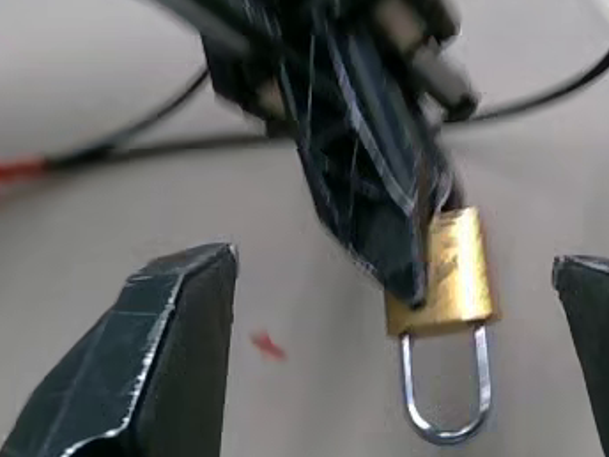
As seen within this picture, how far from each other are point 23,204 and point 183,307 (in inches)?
9.90

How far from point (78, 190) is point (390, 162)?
198 millimetres

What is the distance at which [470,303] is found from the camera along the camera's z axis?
137 mm

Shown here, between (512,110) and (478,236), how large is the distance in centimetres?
17.6

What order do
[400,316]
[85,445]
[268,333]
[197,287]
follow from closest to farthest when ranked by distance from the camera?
[85,445] → [197,287] → [400,316] → [268,333]

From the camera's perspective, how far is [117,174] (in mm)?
308

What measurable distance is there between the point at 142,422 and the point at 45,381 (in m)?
0.011

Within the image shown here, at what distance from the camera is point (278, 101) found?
6.83 inches

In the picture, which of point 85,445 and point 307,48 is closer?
point 85,445

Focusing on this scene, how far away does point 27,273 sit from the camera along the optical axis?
0.284 metres

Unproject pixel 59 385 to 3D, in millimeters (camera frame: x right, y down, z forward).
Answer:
(-23, 15, 67)

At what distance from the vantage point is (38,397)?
0.066m

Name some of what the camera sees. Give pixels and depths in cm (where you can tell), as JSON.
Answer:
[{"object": "brass padlock", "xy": [438, 273], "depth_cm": 14.2}, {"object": "thin silvery shackle", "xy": [447, 387]}]

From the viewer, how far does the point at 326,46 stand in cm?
15.5

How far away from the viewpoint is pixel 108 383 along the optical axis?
0.066 metres

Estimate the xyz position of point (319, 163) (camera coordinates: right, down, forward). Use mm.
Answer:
(3, -14, 147)

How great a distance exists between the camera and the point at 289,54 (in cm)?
16.0

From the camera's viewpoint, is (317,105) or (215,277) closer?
(215,277)
